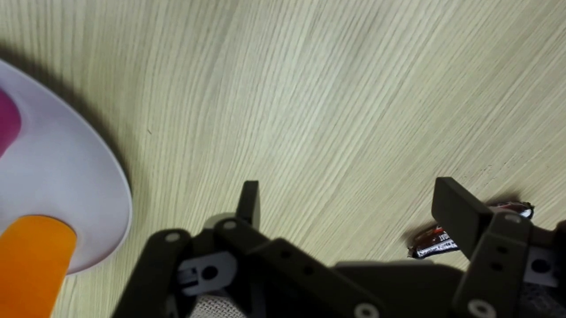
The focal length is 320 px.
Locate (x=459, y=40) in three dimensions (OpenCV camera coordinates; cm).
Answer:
(12.3, -8.5, 23.0)

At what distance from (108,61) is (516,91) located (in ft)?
1.012

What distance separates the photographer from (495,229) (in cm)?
11.2

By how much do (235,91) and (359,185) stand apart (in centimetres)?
14.7

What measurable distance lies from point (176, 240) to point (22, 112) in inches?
8.72

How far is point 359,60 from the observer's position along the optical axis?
236 mm

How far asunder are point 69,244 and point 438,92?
0.357m

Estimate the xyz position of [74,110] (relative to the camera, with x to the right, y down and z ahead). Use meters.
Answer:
(-0.154, -0.036, 0.237)

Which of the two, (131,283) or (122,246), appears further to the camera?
(122,246)

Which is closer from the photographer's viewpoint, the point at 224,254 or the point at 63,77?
the point at 224,254

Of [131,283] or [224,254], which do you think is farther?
[224,254]

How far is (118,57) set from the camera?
225mm

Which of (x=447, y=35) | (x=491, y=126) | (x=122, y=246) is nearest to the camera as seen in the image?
(x=447, y=35)

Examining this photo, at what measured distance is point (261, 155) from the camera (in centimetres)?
28.1

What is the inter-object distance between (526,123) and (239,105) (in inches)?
9.50

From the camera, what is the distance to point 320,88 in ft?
0.811

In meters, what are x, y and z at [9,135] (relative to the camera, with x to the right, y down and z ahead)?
(-0.195, -0.017, 0.230)

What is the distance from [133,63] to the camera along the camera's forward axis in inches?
8.99

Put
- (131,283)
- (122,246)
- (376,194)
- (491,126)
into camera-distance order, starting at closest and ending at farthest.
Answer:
1. (131,283)
2. (491,126)
3. (376,194)
4. (122,246)

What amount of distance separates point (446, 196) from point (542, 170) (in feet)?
0.761

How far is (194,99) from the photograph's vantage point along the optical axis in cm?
24.7

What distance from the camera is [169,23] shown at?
213 millimetres

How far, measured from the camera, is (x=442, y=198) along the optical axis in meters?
0.153
